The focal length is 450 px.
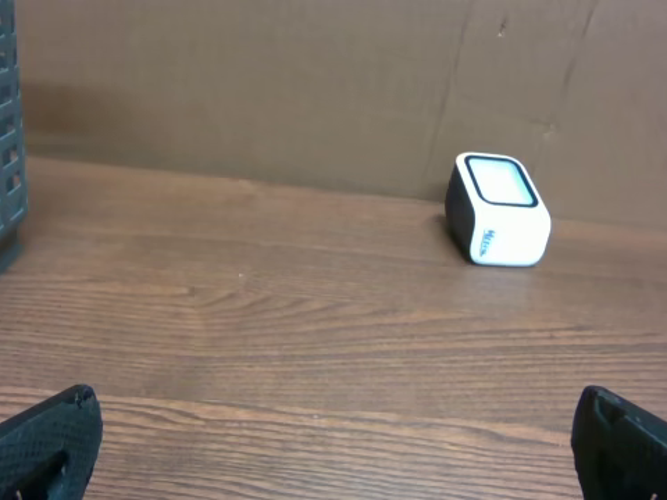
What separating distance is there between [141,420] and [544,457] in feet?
0.848

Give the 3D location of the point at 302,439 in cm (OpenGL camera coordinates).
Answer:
(-2.0, -11.8, -28.1)

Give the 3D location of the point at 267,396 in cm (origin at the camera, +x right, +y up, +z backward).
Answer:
(-4.5, -9.9, -30.6)

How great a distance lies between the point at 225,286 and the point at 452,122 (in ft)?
1.209

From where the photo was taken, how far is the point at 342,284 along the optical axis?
432 millimetres

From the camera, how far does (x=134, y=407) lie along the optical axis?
0.931 feet

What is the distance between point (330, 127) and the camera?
1.938ft

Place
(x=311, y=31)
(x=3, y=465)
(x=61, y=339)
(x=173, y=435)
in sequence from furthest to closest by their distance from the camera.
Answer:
(x=311, y=31) → (x=61, y=339) → (x=173, y=435) → (x=3, y=465)

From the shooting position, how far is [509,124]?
1.930ft

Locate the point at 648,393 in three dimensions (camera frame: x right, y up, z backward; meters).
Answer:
(0.250, -0.114, -0.357)

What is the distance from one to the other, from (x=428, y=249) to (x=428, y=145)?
0.165 m

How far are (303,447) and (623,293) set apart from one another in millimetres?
399

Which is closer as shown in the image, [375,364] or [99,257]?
[375,364]

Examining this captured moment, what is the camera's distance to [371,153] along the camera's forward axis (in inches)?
23.93

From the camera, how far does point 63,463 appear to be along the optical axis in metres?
0.084

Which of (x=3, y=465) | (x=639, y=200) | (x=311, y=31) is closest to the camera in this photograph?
(x=3, y=465)

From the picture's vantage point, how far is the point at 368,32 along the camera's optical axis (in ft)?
1.751

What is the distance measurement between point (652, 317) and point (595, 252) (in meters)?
0.129

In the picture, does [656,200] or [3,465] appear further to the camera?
[656,200]

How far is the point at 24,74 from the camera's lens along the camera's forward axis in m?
0.557

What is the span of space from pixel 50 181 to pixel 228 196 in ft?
0.696

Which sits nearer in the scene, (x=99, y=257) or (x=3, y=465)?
(x=3, y=465)

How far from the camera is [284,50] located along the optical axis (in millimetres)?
544
